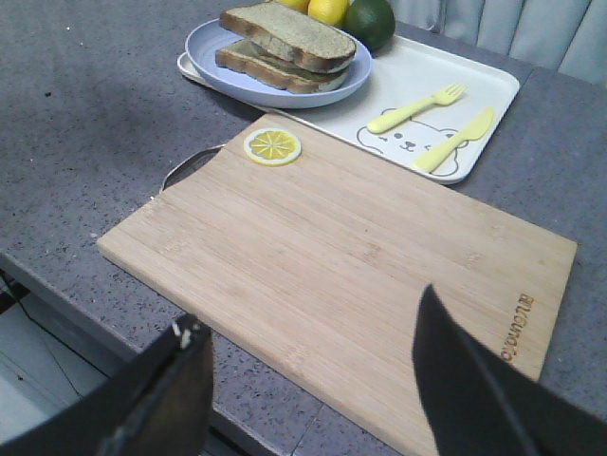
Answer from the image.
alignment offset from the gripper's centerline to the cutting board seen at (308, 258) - Right: 0.2 centimeters and down: 9.2 centimeters.
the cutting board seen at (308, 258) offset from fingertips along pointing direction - 24.2 centimeters.
